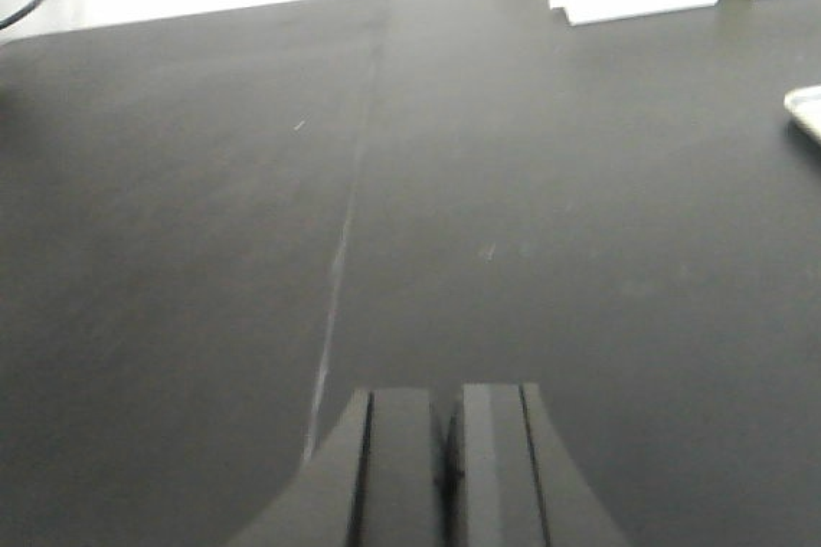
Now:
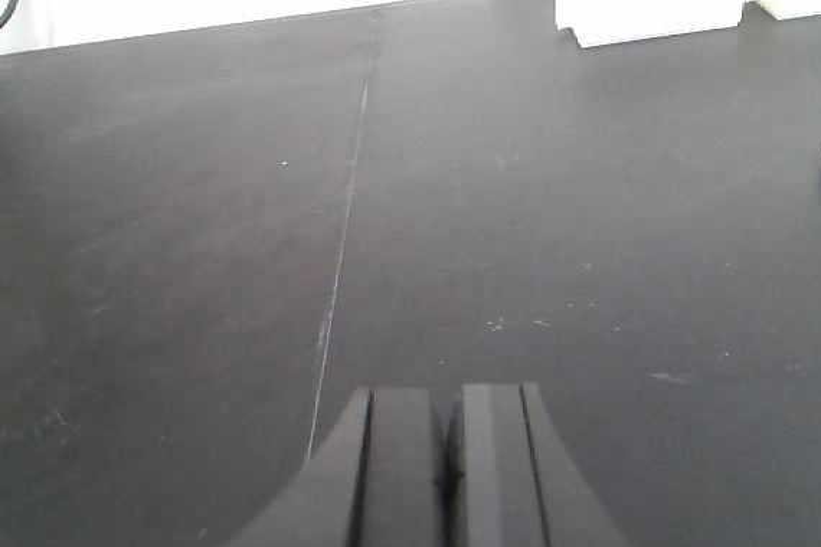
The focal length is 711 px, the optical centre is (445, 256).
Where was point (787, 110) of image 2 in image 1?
[753, 75]
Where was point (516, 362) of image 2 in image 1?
[503, 276]
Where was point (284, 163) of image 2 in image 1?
[300, 124]
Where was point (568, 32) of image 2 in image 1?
[559, 11]
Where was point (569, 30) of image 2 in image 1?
[561, 10]
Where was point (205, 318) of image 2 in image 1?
[233, 248]
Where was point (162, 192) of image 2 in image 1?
[190, 149]
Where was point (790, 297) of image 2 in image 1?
[740, 223]
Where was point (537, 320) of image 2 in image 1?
[523, 245]
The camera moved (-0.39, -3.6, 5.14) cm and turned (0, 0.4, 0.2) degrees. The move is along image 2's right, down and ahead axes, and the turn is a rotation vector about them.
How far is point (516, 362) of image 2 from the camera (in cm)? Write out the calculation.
Match in image 1: (503, 276)
Lens distortion: small
With the camera's turn undone = (503, 276) rotated by (0, -0.4, -0.2) degrees = (498, 276)
Parallax in y = 276 − 362 = -86 px
Pixels from centre = 276 − 256 = 20 px
Depth = (focal length × move down − pixels from centre × move ahead) / parallax = (711 × (-3.6) − 20 × 5.14) / (-86) = (-2559.6 − 102.8) / (-86) = -2662.4 / (-86) = 31.0 cm
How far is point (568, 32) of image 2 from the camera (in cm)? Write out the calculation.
Match in image 1: (559, 11)
Lens distortion: small
With the camera's turn undone = (559, 11) rotated by (0, -0.4, -0.2) degrees = (553, 11)
Parallax in y = 11 − 32 = -21 px
Pixels from centre = 11 − 256 = -245 px
Depth = (focal length × move down − pixels from centre × move ahead) / parallax = (711 × (-3.6) − (-245) × 5.14) / (-21) = (-2559.6 − (-1259.3)) / (-21) = -1300.3 / (-21) = 61.9 cm
